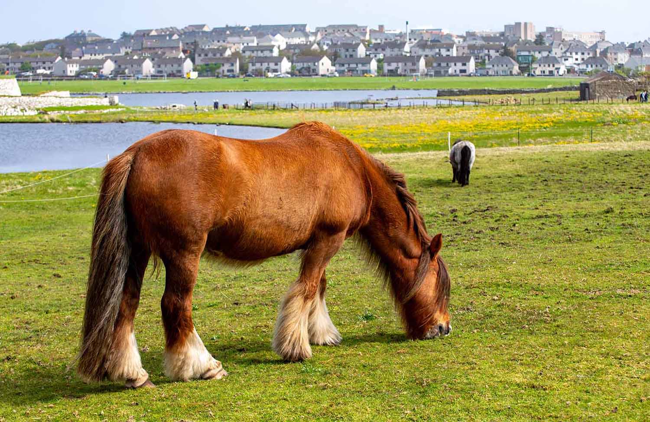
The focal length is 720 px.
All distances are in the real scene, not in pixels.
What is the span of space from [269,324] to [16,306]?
3991 mm

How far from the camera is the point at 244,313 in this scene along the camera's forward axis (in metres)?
8.98

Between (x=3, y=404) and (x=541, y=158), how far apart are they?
2118cm

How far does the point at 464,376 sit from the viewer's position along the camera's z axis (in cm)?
585

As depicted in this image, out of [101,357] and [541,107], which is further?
[541,107]

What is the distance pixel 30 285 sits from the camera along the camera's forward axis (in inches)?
450

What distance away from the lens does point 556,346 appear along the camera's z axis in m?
6.61

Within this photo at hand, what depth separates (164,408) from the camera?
5.42m

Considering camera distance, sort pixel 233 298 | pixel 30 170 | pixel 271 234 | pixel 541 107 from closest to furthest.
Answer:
pixel 271 234
pixel 233 298
pixel 30 170
pixel 541 107

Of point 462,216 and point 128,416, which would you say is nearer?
point 128,416

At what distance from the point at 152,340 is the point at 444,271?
3245mm

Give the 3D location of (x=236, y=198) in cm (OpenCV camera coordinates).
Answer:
(-75, -11, 605)

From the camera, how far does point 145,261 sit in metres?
5.98

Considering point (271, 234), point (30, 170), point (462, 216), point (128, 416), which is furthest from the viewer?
point (30, 170)

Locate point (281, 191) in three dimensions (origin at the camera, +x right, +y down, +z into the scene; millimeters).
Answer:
(-391, -170, 6371)

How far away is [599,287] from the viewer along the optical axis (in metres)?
8.81

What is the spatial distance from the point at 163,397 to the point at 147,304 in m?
4.50

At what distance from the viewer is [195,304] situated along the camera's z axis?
9.73 metres

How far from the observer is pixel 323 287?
7.48 metres

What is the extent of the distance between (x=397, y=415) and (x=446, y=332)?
2.31 metres

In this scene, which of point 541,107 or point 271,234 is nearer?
point 271,234

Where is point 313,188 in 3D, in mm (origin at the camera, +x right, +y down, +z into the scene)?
(-106, -211, 6590)

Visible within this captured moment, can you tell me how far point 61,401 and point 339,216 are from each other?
9.40ft
